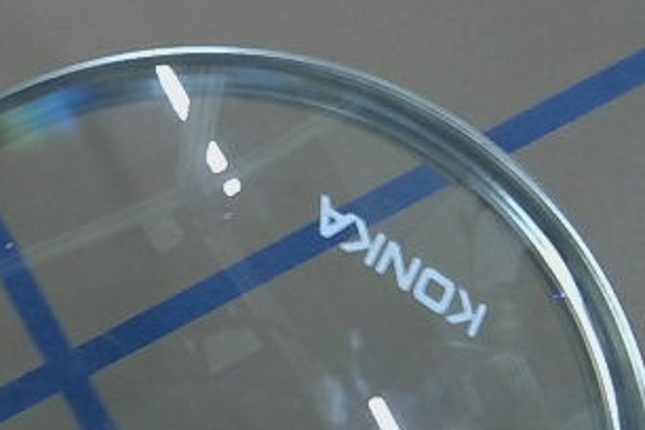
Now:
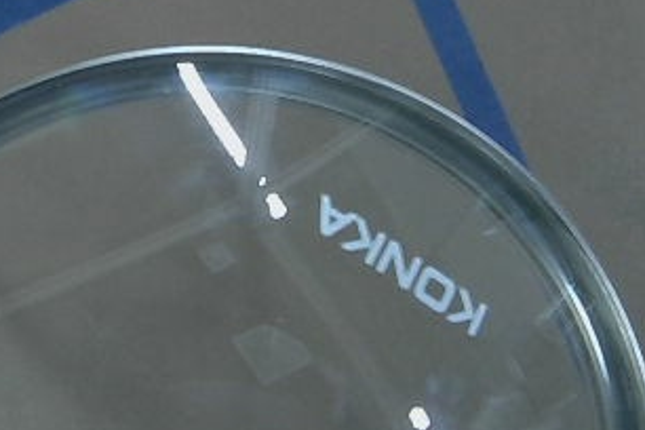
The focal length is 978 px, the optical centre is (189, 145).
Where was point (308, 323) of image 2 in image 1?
out of view
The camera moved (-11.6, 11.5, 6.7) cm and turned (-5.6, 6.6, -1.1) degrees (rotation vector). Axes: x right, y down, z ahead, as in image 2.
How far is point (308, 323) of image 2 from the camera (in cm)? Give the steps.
In image 1: out of view, so can't triangulate
Depth ≈ 22.6 cm
